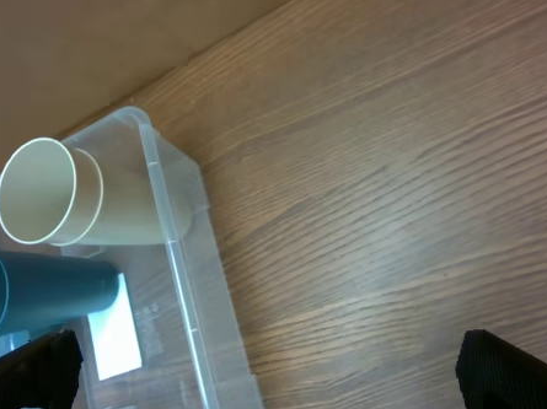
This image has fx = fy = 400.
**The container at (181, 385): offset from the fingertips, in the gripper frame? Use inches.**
Go 4.0 in to the left, 12.7 in down and 10.8 in forward.

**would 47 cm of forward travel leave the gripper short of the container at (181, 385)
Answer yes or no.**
no

